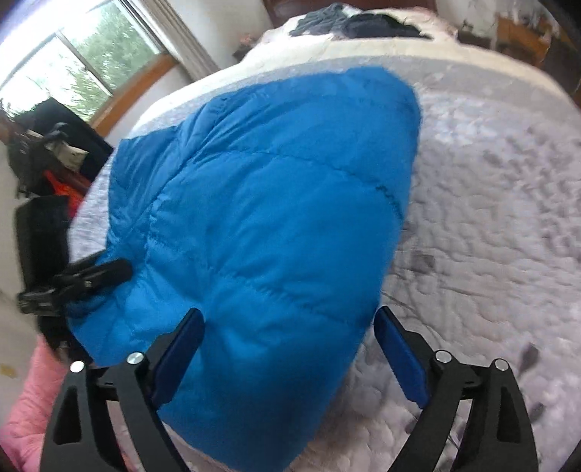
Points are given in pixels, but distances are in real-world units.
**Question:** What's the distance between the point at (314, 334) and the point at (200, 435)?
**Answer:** 8.0 cm

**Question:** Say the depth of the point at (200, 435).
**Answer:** 7.6 cm

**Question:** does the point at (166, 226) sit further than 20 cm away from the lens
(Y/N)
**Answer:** N

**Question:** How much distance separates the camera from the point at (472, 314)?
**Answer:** 12.9 cm

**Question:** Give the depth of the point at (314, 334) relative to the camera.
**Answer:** 8.8 cm

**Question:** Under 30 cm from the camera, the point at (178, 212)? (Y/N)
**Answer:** Y

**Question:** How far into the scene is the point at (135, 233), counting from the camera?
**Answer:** 12.6 cm

